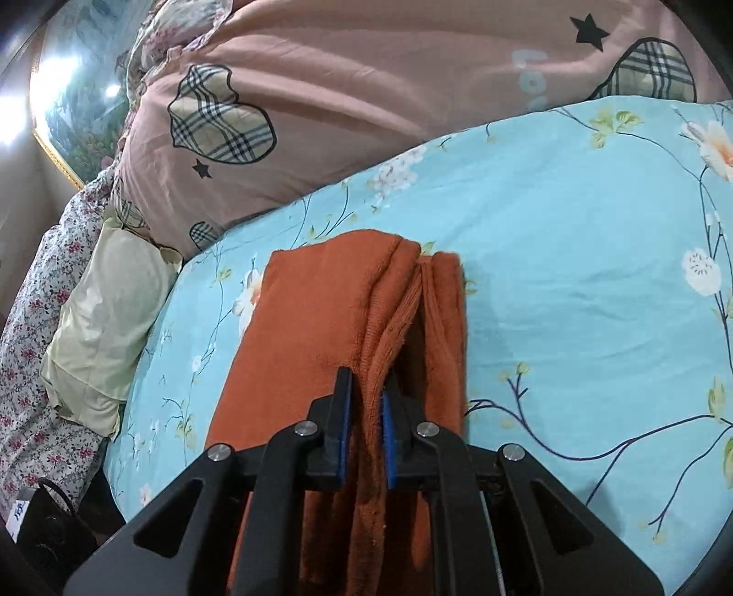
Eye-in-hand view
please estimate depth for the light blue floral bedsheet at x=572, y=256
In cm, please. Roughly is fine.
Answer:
14 centimeters
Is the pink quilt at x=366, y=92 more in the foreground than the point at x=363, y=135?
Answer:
Yes
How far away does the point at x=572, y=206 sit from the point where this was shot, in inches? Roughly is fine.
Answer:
6 inches
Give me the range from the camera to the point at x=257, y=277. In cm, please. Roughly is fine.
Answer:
38 centimeters
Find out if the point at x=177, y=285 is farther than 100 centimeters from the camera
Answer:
No
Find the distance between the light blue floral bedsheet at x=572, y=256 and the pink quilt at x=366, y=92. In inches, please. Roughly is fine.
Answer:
10 inches
